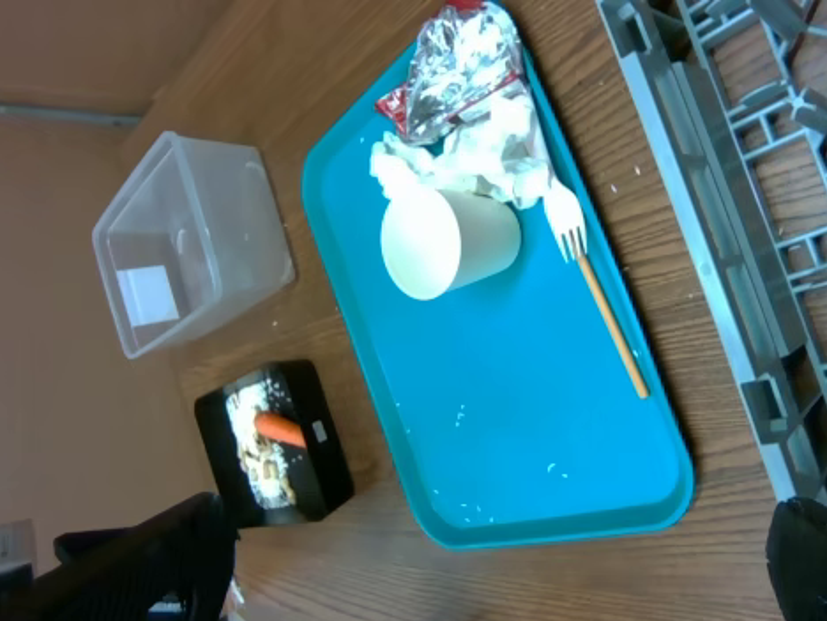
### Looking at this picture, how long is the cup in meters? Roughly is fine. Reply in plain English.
Along its longest axis, the cup measures 0.10 meters.

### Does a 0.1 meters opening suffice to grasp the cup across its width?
yes

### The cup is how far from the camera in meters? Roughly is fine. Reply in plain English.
The estimated depth of the cup from the camera is 0.37 meters.

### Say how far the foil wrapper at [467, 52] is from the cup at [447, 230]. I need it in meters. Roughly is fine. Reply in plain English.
The estimated distance from the cup at [447, 230] to the foil wrapper at [467, 52] is 0.13 meters.

